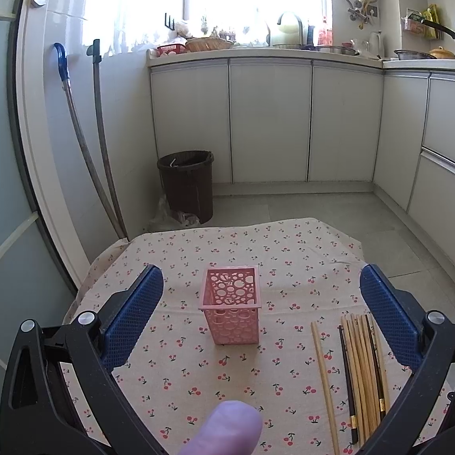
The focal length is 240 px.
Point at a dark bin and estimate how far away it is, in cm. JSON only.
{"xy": [188, 185], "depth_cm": 98.4}
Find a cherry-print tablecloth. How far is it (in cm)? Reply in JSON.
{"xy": [223, 249], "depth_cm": 51.9}
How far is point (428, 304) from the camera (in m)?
0.62
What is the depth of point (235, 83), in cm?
106.2
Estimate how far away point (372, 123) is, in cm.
117.6
